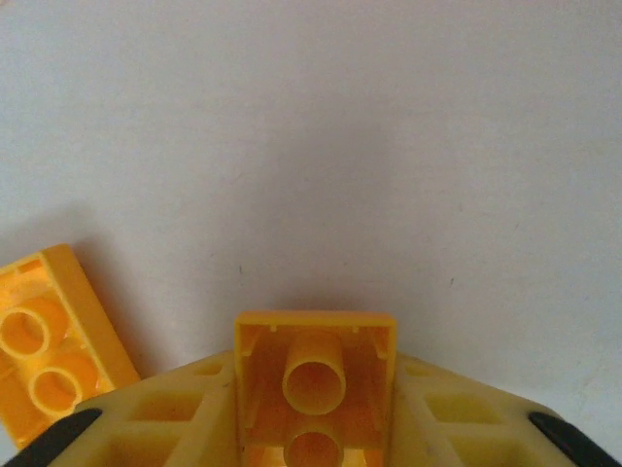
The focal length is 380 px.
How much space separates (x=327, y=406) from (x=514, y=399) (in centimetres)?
3.5

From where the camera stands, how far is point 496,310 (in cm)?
9.4

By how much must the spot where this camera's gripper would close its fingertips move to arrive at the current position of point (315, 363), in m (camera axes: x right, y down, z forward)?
(0.000, -0.006, -0.013)

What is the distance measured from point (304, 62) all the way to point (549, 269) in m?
0.08

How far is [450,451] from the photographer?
54 millimetres

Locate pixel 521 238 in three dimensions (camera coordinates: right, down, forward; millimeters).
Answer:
(51, 1, 90)

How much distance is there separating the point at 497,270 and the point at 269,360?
0.06 meters

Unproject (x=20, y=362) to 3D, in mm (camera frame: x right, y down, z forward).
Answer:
(-74, 33, 97)

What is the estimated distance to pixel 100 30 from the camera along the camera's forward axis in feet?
0.28

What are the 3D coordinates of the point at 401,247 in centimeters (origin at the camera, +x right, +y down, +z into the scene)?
(2.2, 0.3, 9.2)

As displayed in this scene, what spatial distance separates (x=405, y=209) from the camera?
0.09 metres

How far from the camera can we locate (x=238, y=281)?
0.10m

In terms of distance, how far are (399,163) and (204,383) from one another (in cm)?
6.3

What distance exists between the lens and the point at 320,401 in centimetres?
7.7

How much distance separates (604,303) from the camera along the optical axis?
92 millimetres

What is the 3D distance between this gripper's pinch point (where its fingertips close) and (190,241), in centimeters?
4.4

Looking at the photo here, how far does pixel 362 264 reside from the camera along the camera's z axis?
0.09m

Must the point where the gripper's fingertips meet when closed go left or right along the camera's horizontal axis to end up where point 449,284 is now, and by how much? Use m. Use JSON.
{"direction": "right", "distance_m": 0.033}

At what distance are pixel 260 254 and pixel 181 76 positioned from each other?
46 mm

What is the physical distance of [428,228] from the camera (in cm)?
9.1
